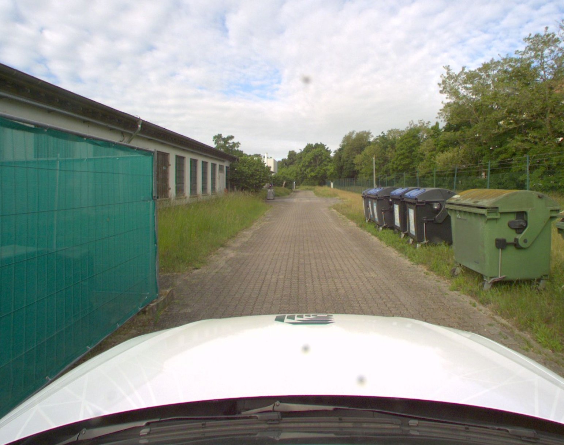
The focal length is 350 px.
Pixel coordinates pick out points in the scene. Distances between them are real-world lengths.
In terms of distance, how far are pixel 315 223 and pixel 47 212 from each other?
1276 centimetres

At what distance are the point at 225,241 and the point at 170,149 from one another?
34.0ft

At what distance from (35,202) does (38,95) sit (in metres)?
8.28

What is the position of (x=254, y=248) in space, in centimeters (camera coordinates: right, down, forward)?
(-68, 61, 923)

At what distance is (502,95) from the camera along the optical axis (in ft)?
95.3

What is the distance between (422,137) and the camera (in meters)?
60.1

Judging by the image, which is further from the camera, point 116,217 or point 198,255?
point 198,255

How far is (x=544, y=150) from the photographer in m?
29.6

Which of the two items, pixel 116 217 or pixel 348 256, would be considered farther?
pixel 348 256

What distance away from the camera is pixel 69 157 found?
286 cm

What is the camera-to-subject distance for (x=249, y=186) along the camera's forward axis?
31026 millimetres

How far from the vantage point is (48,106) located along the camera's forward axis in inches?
373

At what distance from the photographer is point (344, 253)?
26.4ft

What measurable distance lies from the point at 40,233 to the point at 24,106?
814 cm

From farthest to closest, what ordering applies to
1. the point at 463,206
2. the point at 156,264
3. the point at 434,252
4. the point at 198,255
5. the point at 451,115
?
the point at 451,115 > the point at 198,255 > the point at 434,252 > the point at 463,206 > the point at 156,264

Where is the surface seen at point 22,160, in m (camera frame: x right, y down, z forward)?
(-1.68, -0.41, 2.37)

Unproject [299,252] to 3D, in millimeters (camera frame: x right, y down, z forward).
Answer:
(435, 653, 8223)

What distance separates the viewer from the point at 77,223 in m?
3.02

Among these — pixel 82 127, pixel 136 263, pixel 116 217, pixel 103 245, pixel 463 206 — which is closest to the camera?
pixel 103 245

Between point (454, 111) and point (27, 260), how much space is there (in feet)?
139

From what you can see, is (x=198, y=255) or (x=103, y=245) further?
(x=198, y=255)

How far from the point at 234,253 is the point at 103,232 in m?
5.03

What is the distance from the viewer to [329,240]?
1019 centimetres
